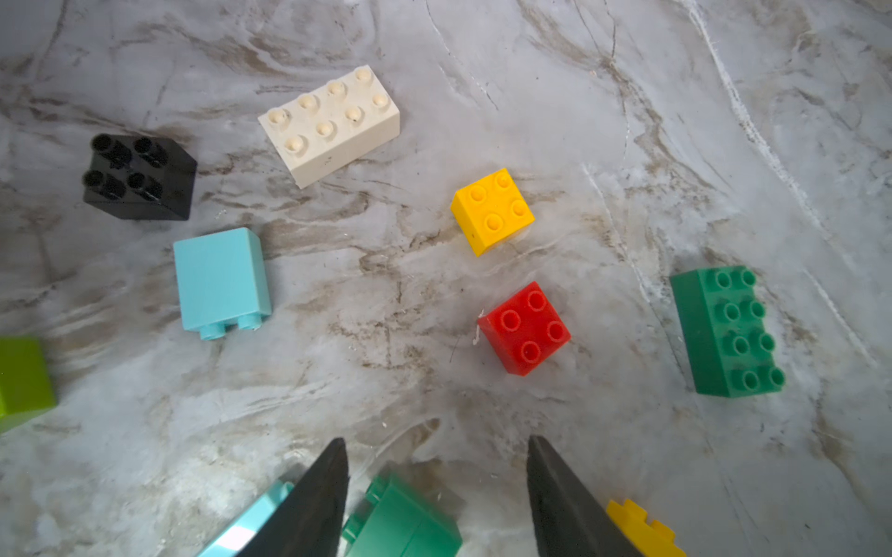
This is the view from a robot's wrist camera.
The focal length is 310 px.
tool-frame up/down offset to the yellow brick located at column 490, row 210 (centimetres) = 4.4 up
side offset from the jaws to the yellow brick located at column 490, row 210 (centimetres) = 2.5 to the right
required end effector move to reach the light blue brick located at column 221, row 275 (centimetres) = 9.9 to the left, 2.6 up, 6.3 forward
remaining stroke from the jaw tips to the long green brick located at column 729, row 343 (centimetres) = 6.8
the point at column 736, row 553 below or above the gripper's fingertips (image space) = below
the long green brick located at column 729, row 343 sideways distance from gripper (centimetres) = 14.8 to the right
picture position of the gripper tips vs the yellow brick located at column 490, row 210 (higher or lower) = lower
